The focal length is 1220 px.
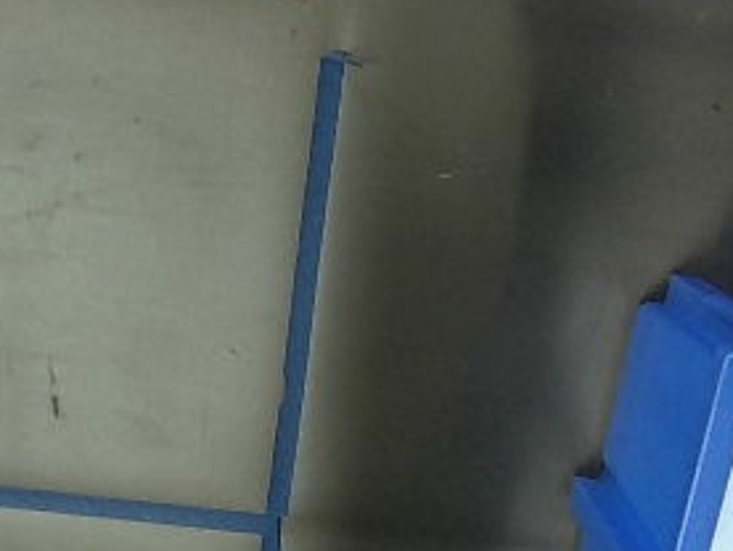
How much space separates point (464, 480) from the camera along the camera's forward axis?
54.0 centimetres

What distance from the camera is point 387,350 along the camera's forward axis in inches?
20.71

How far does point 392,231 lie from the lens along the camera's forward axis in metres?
0.515

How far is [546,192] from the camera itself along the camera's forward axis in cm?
51.4

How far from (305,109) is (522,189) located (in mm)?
96

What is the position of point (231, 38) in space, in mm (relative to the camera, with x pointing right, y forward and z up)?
(-55, 496, 97)

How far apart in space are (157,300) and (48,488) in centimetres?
9.8

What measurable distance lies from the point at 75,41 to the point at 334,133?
113mm

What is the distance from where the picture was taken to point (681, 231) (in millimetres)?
520

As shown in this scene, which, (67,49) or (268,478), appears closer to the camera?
(67,49)

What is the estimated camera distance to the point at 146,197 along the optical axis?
508 mm

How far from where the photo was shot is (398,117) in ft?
1.657

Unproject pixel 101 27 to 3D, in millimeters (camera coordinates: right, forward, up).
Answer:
(-108, 493, 101)

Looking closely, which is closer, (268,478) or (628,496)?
(628,496)

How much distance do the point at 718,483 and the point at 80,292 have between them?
0.267 metres

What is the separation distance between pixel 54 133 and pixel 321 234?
0.389 ft

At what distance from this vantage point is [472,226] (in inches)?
20.31

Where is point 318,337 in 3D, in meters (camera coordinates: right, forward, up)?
(-0.021, 0.524, -0.027)

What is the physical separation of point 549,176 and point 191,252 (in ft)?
0.502

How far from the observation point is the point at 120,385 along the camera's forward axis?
525mm
